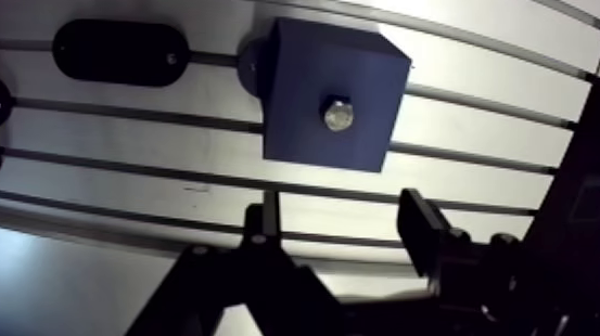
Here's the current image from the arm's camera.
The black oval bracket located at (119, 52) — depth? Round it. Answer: 10 inches
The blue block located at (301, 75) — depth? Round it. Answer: 9 inches
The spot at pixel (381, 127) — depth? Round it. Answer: 9 inches
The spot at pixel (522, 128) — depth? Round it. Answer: 13 inches
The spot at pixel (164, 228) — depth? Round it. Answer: 14 inches
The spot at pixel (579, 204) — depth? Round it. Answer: 66 inches
